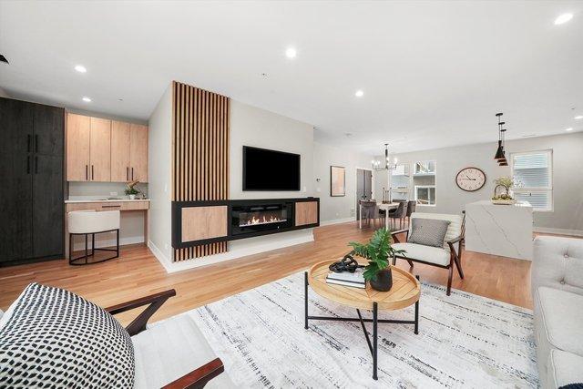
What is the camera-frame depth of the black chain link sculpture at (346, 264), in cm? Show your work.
Opposite edges: (330, 271), (354, 257)
Real span across the view ≈ 25.2 cm
Apparent span = √((354 - 330)² + (271 - 257)²) = 28 px
Focal length ≈ 220 px
Depth = focal length × real span / apparent span = 220 × 25.2 / 28 = 198.0 cm
